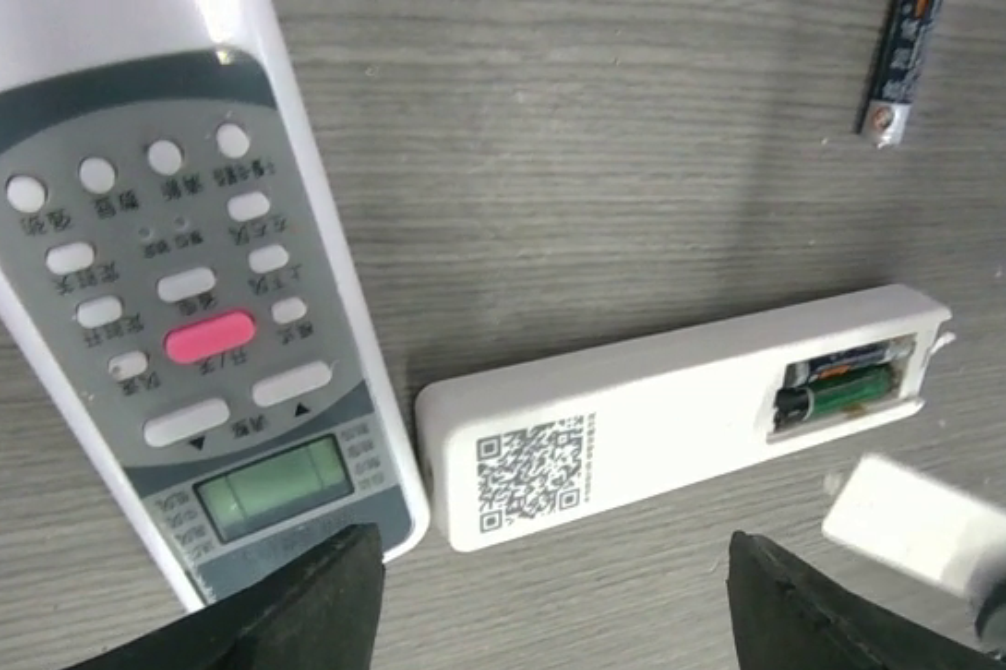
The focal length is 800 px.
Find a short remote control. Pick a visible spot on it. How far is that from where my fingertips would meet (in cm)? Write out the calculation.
Where the fingertips would meet: at (549, 543), depth ≈ 14.9 cm
Short remote control: at (96, 128), depth ≈ 11.1 cm
Ahead = object depth - fingertip depth = 11.1 - 14.9 = -3.8 cm
Right of the fingertips ≈ -6.3 cm
Down from the fingertips ≈ -6.3 cm
Straight-line distance = √(ahead² + right² + down²) = √((-3.8)² + (-6.3)² + (-6.3)²) = 9.7 cm
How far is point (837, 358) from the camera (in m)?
0.21
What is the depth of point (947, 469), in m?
0.30
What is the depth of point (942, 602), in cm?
36.4
